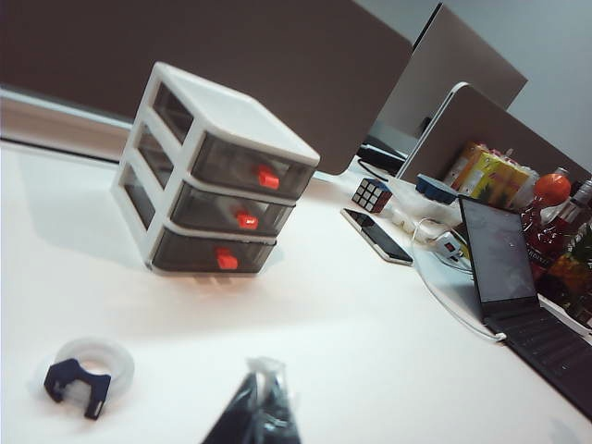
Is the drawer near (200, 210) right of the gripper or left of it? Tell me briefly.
That's left.
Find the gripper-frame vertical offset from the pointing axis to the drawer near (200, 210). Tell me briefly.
It's 9.8 cm down.
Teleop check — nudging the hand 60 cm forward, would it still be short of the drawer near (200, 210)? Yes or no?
no
